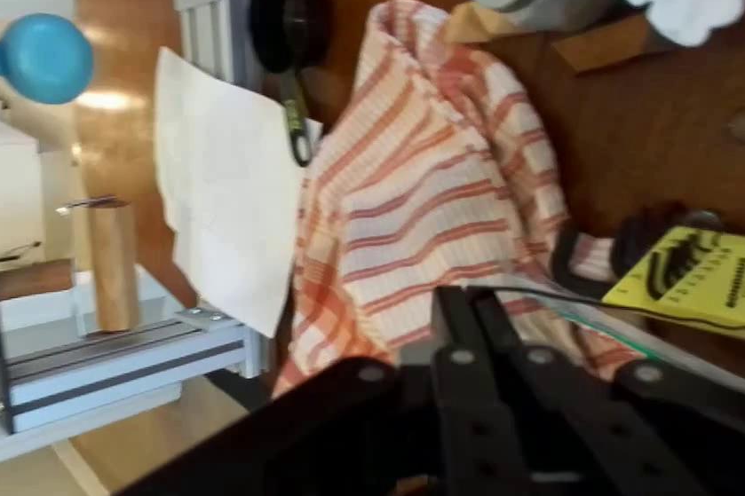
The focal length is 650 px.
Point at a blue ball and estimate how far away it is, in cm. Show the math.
Location: (50, 59)
Opposite edges: (17, 92), (59, 16)
Span in the image = √((59 - 17)² + (92 - 16)²) = 87 px
True span ≈ 6.9 cm
Depth = focal length · true span / span in the image = 650 · 6.9 / 87 = 51.6 cm
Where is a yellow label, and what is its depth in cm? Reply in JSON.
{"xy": [716, 271], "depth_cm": 34.2}
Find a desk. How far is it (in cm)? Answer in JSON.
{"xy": [667, 161], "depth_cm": 37.2}
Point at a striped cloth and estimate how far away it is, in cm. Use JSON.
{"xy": [427, 214], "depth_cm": 44.7}
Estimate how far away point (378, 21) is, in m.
0.490
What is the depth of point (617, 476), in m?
0.087
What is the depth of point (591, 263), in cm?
40.2
